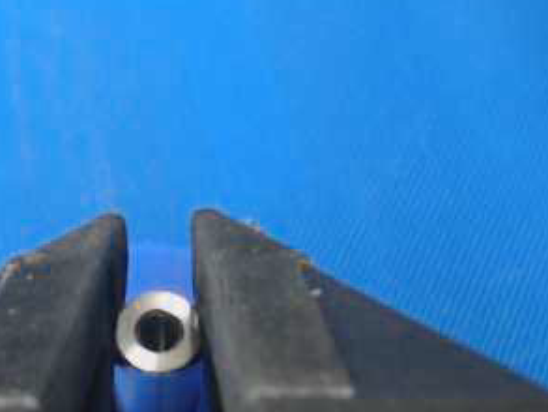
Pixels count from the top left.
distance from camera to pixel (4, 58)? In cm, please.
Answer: 25.8 centimeters
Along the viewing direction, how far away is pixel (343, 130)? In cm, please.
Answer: 25.7 centimeters
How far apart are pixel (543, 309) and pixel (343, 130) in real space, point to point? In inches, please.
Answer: 2.2 inches
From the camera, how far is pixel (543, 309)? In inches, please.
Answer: 9.4 inches
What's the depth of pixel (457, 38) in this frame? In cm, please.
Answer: 27.5 centimeters
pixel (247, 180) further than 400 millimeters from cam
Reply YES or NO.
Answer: NO
